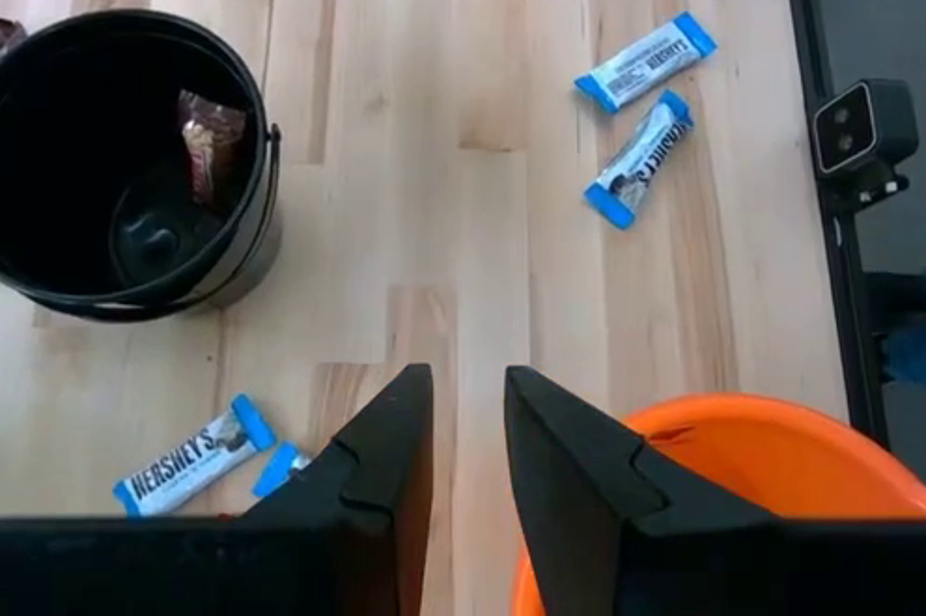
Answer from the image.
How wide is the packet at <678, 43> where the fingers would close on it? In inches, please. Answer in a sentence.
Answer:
The packet at <678, 43> is approximately 1.2 inches in width.
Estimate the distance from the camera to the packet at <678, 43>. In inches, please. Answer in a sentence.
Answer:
The range from the camera to the packet at <678, 43> is 15.8 inches.
